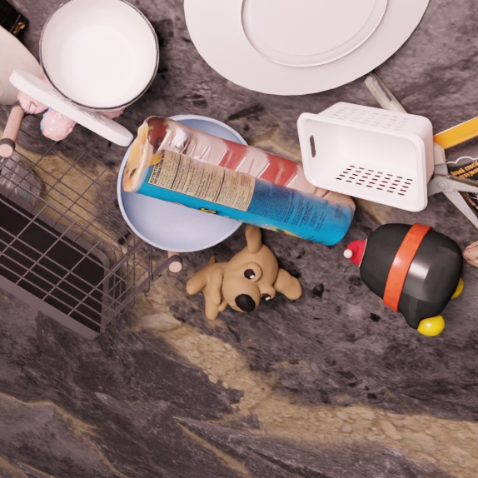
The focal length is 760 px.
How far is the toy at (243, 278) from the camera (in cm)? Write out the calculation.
Endpoints: (205, 314), (277, 260)
Actual size ~ 10.9 cm
Size in pixels = sqrt((277 - 205)**2 + (314 - 260)**2) = 90 px
Depth = focal length * actual size / size in pixels = 760 * 10.9 / 90 = 92.0 cm
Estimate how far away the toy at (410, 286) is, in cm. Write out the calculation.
Endpoints: (347, 244), (444, 325)
Actual size ~ 13.3 cm
Size in pixels = sqrt((444 - 347)**2 + (325 - 244)**2) = 126 px
Depth = focal length * actual size / size in pixels = 760 * 13.3 / 126 = 80.2 cm
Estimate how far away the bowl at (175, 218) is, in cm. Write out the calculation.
Endpoints: (181, 114), (181, 253)
Actual size ~ 15.0 cm
Size in pixels = 253 - 114 = 139 px
Depth = focal length * actual size / size in pixels = 760 * 15.0 / 139 = 82.0 cm
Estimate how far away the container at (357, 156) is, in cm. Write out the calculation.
Endpoints: (301, 156), (434, 156)
Actual size ~ 12.5 cm
Size in pixels = 434 - 301 = 133 px
Depth = focal length * actual size / size in pixels = 760 * 12.5 / 133 = 71.4 cm
